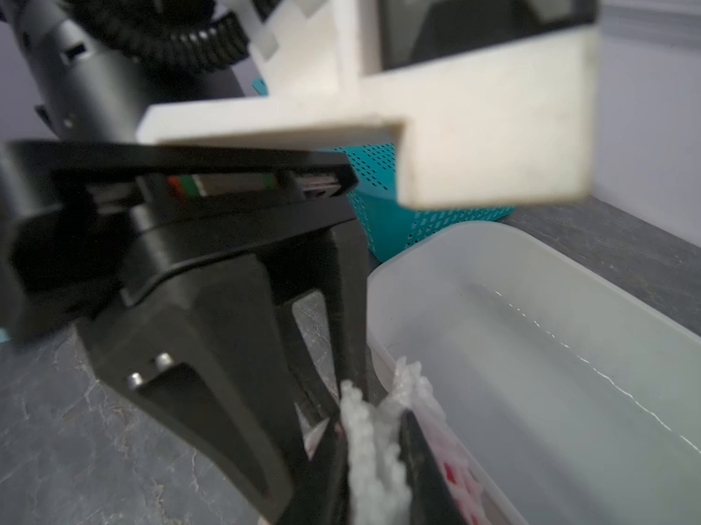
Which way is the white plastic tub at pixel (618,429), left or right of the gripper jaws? right
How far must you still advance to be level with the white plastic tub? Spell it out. seventy-six millimetres
